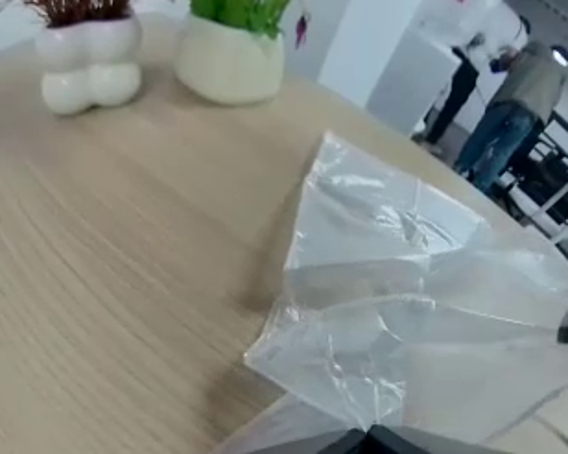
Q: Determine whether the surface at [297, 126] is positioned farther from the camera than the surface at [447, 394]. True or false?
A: true
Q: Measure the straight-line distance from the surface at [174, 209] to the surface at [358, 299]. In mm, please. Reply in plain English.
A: Looks like 138mm.
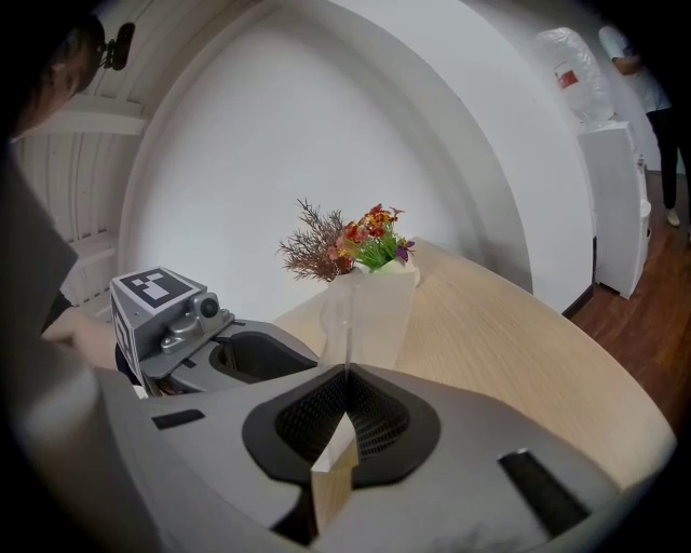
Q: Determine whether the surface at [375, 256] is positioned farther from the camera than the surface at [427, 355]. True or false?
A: true
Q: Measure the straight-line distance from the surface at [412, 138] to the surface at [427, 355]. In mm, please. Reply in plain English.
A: Looks like 803mm.
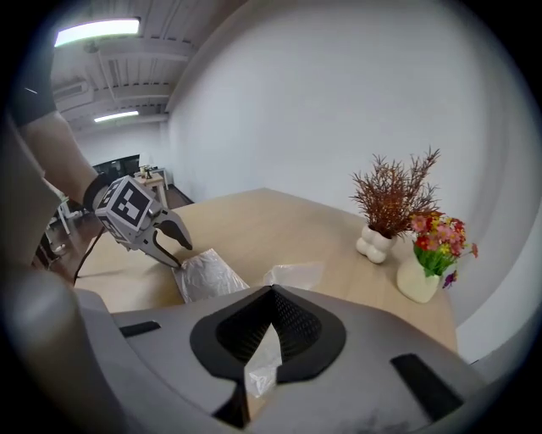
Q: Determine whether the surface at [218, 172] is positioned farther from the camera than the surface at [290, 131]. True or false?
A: true
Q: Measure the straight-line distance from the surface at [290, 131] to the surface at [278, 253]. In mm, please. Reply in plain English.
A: Looks like 692mm.
